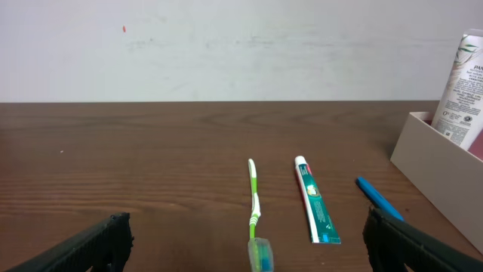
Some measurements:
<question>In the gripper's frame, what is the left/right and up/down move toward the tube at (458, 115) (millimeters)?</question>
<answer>To line the gripper up with the tube at (458, 115) in its own frame, it should move 284 millimeters right and 44 millimeters down.</answer>
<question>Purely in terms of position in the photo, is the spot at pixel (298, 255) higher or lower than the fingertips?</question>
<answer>In the photo, the spot at pixel (298, 255) appears lower than the fingertips.</answer>
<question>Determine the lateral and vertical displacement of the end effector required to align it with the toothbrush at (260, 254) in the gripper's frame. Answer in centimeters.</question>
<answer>It's 2 centimeters right and 15 centimeters down in the gripper's frame.</answer>
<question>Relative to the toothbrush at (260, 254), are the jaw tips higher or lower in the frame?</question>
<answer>In the frame, the jaw tips appear higher than the toothbrush at (260, 254).</answer>
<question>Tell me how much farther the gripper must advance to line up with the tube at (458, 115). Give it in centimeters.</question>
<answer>23 centimeters ahead.</answer>
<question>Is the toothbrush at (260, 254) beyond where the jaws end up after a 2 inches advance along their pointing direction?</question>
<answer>Yes.</answer>
